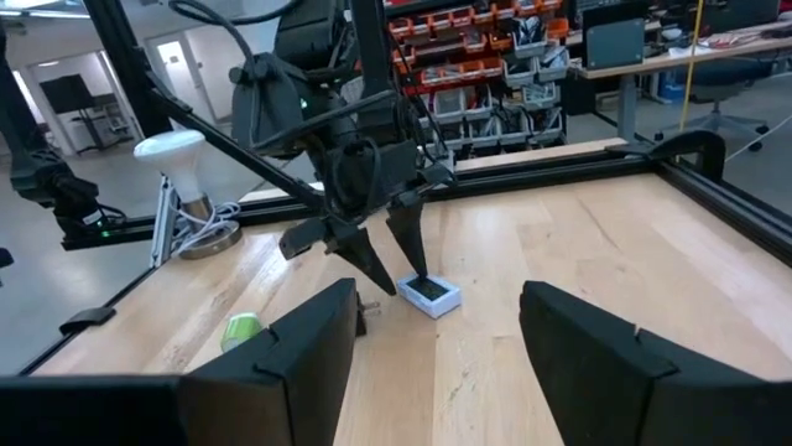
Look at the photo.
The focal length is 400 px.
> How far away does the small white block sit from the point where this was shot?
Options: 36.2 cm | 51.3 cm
36.2 cm
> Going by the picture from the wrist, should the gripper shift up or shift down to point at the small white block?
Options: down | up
down
